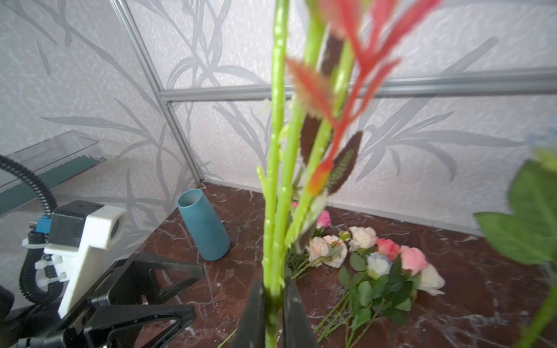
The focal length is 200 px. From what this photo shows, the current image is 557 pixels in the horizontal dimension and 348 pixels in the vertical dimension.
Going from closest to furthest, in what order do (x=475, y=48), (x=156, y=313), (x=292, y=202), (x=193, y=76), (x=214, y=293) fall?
(x=292, y=202), (x=156, y=313), (x=475, y=48), (x=214, y=293), (x=193, y=76)

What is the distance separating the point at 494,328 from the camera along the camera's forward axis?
0.394 m

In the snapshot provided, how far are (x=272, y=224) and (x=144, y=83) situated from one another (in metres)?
0.868

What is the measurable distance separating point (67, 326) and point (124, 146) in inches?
26.47

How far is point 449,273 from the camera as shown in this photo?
0.481 metres

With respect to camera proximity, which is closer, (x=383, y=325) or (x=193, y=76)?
(x=383, y=325)

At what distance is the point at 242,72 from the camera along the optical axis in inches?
23.46

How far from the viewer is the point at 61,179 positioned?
48.0 cm

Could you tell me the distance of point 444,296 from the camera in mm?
447

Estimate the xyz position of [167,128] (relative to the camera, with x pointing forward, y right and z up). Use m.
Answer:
(0.829, -0.440, 0.184)

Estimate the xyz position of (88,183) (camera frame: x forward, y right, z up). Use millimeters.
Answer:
(617, -577, -23)

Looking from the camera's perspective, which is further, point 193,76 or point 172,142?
point 172,142

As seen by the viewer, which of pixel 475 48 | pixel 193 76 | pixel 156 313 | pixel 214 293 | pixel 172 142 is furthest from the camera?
pixel 172 142

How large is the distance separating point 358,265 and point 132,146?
2.723ft

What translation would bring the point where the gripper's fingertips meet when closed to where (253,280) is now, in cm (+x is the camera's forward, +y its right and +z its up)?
(45.7, -4.9, -22.6)

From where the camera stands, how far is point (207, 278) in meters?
0.578

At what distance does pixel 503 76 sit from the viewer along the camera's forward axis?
0.357 m

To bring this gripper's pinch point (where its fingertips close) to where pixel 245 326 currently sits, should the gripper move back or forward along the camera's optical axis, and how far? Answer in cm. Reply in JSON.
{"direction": "back", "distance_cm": 2.9}

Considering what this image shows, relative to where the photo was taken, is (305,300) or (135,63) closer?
(305,300)

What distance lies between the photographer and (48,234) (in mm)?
167

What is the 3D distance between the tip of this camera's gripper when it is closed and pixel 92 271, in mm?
199

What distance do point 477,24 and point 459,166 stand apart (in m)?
0.297

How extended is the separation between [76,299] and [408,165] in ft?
2.283

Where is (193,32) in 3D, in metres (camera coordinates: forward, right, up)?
(0.588, -0.234, 0.402)

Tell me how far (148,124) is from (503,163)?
3.531ft

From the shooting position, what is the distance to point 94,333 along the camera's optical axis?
0.509 feet

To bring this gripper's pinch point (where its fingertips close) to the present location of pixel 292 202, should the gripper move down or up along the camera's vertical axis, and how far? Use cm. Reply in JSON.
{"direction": "up", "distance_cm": 4.1}
